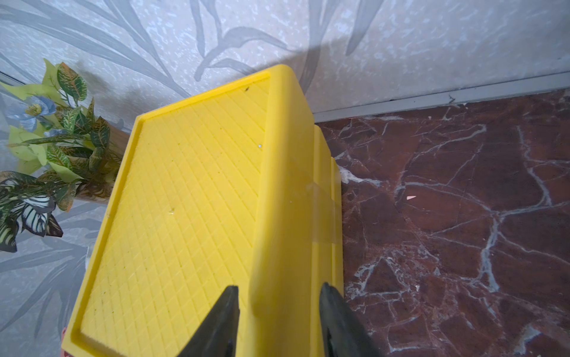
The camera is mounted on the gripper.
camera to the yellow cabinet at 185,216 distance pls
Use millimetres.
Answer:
Looks like 153 mm.
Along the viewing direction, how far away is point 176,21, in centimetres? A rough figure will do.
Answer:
Roughly 29 cm.
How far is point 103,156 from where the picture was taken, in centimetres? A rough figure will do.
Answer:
38 cm from the camera.
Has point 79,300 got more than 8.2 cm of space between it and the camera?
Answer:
Yes
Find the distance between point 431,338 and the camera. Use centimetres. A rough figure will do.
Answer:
23 cm or so.
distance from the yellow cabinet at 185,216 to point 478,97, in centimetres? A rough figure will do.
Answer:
Roughly 40 cm.
